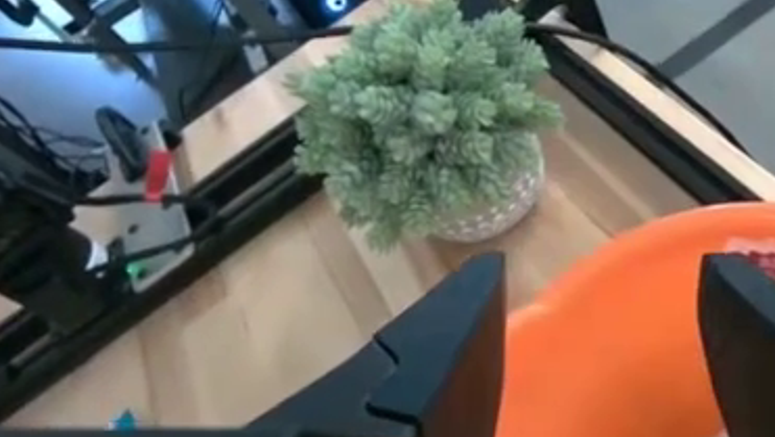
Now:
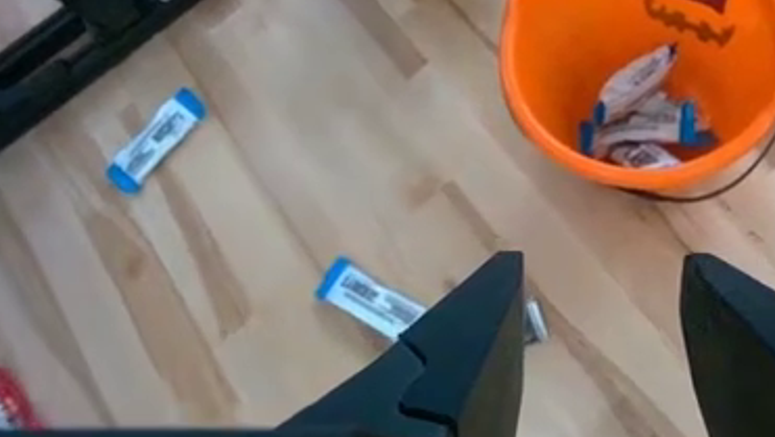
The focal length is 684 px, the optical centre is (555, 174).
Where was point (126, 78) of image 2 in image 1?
[78, 389]
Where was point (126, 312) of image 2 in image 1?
out of view
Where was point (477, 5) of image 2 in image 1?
[508, 304]
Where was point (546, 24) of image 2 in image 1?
[566, 382]
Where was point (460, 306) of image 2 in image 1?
on the gripper
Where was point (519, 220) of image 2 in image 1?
out of view
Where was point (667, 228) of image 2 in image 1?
out of view
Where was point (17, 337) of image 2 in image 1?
out of view
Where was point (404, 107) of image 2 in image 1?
out of view
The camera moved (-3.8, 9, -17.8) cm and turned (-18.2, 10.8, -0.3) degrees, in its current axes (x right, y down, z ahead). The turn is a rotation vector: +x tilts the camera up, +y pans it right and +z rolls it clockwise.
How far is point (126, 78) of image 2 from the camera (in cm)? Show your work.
In image 1: (78, 389)
Lens distortion: small
With the camera's turn undone = (78, 389) rotated by (18.2, -10.8, 0.3) degrees = (-113, 178)
Shift in x = -113 − 126 = -239 px
Pixels from centre = -113 − 555 = -668 px
Depth = (focal length × move right − pixels from centre × move ahead) ÷ shift = (684 × (-3.8) − (-668) × (-17.8)) ÷ (-239) = (-2599.2 − 11890.4) ÷ (-239) = -14489.6 ÷ (-239) = 60.6 cm
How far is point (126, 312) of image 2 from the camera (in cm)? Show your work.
In image 1: out of view, so can't triangulate
Depth by eye ≈ 53.2 cm
